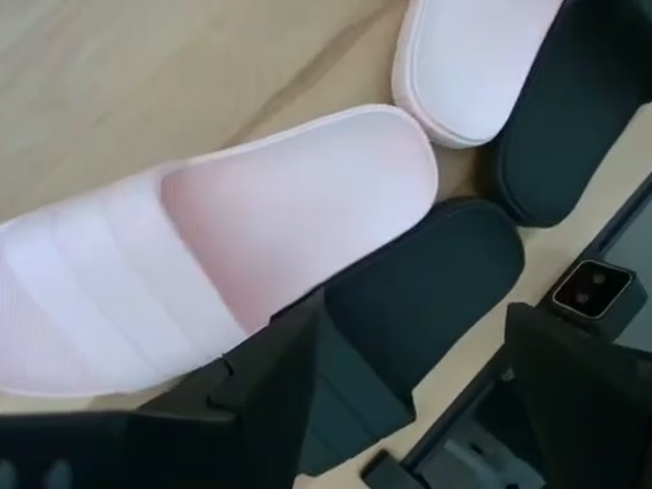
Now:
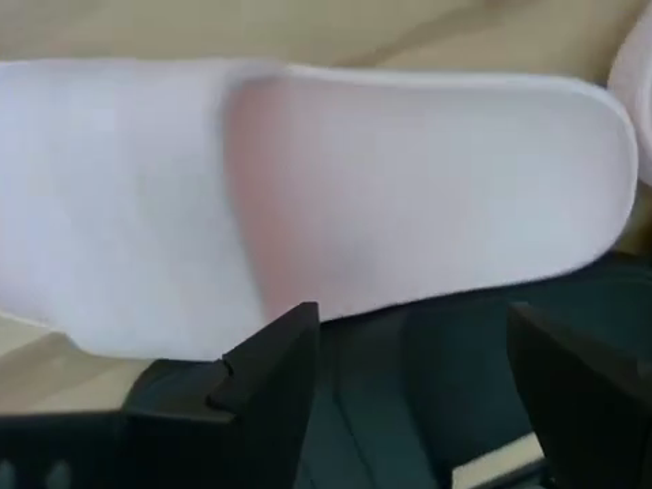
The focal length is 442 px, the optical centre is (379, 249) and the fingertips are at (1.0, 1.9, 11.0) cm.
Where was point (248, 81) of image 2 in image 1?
[165, 177]
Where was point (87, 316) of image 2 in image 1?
[119, 365]
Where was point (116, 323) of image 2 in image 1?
[140, 362]
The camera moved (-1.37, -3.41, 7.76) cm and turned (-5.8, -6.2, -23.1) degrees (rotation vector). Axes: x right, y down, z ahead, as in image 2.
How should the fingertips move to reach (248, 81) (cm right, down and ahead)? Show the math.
Match in image 1: (165, 177)
Lens distortion: small, but the shift is too small to rely on once the turn is undone
Depth: about 11.8 cm
Right of the camera = (x - centre x) * depth / focal length = (248 - 379) * 11.8 / 442 = -3.5 cm
Down from the camera = (y - centre y) * depth / focal length = (81 - 249) * 11.8 / 442 = -4.5 cm
From the fingertips = (right, down, depth) - fingertips = (-3.5, -4.5, 11.8) - (1.0, 1.9, 11.0) = (-4.5, -6.4, 0.8) cm
Would the fingertips close on that exact spot? no
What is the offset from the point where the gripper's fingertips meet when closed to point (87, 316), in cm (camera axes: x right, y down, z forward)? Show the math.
Match in image 1: (119, 365)
Lens distortion: small
Without the rotation = (119, 365) rotated by (5.8, 6.2, 23.1) degrees = (167, 220)
Parallax in y = 220 - 316 = -96 px
Pixels from centre = 220 - 249 = -29 px
Depth = (focal length * move down - pixels from centre * move ahead) / parallax = (442 * (-3.41) - (-29) * 7.76) / (-96) = (-1507.22 - (-225.04)) / (-96) = -1282.18 / (-96) = 13.4 cm
Right of the camera = (x - centre x) * depth / focal length = (87 - 379) * 13.4 / 442 = -8.9 cm
Down from the camera = (y - centre y) * depth / focal length = (316 - 249) * 13.4 / 442 = 2.0 cm
From the fingertips = (right, down, depth) - fingertips = (-8.9, 2.0, 13.4) - (1.0, 1.9, 11.0) = (-9.9, 0.1, 2.4) cm
Would the fingertips close on that exact spot? no
